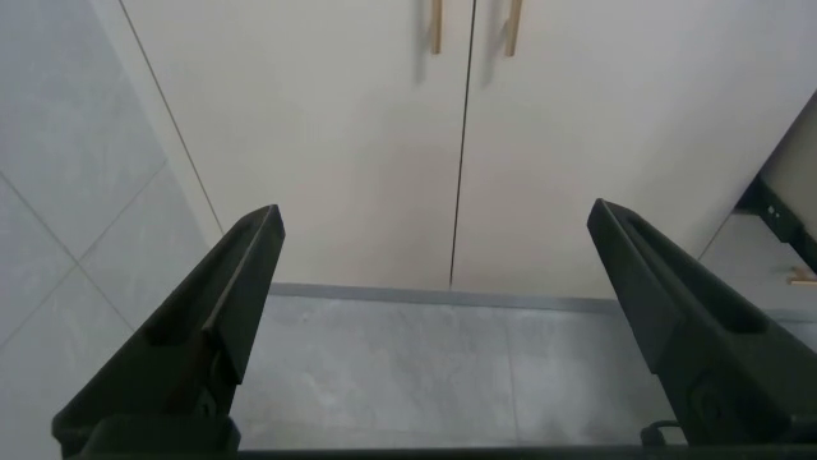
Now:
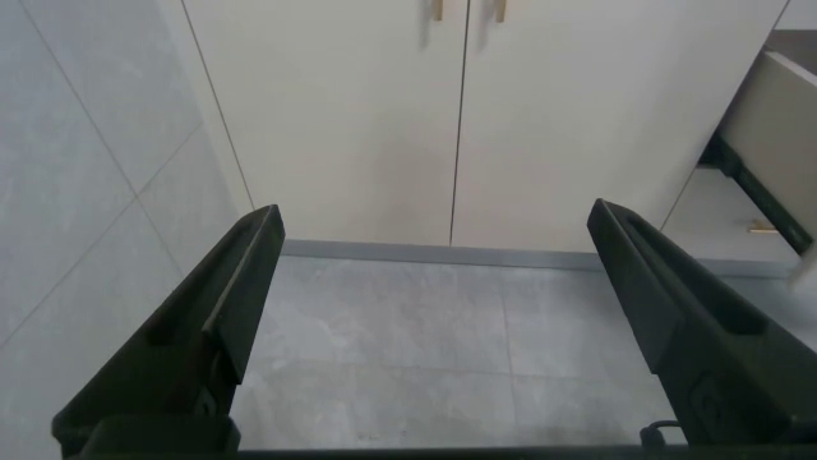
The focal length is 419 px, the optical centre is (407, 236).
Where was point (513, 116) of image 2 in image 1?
[523, 158]
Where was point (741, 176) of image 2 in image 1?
[792, 232]
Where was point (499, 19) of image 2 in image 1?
[509, 53]
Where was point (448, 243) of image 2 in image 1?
[448, 286]
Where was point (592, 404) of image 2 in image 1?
out of view
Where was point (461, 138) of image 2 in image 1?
[463, 181]
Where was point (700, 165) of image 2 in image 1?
[738, 210]
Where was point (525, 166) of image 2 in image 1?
[536, 211]
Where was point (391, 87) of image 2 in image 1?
[381, 125]
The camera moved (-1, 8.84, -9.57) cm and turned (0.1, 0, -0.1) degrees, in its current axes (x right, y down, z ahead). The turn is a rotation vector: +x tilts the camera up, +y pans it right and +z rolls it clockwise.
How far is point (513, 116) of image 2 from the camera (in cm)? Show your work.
Match in image 1: (523, 158)
Lens distortion: small
Corrected for the turn = (523, 158) rotated by (-0.1, 0, 0.1) degrees = (523, 159)
Shift in y = 159 − 116 = 43 px
Pixels from centre = 159 − 236 = -77 px
Depth = (focal length × move down − pixels from centre × move ahead) / shift = (419 × 8.84 − (-77) × (-9.57)) / 43 = (3703.96 − 736.89) / 43 = 2967.07 / 43 = 69.0 cm
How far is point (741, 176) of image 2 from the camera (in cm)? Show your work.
Match in image 1: (792, 232)
Lens distortion: small
Corrected for the turn = (792, 232) rotated by (-0.1, 0, 0.1) degrees = (792, 233)
Shift in y = 233 − 176 = 57 px
Pixels from centre = 233 − 236 = -3 px
Depth = (focal length × move down − pixels from centre × move ahead) / shift = (419 × 8.84 − (-3) × (-9.57)) / 57 = (3703.96 − 28.71) / 57 = 3675.25 / 57 = 64.5 cm
